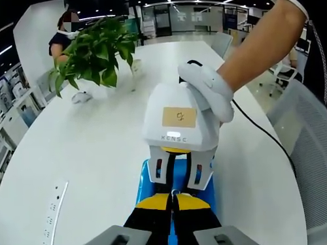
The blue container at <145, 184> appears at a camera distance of 22.0 cm.
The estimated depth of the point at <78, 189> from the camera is 26.2 cm.
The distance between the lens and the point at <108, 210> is 22.2 cm.
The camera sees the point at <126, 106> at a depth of 49.0 cm.
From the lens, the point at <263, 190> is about 20.0 cm away.
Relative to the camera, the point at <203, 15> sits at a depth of 450.8 cm.
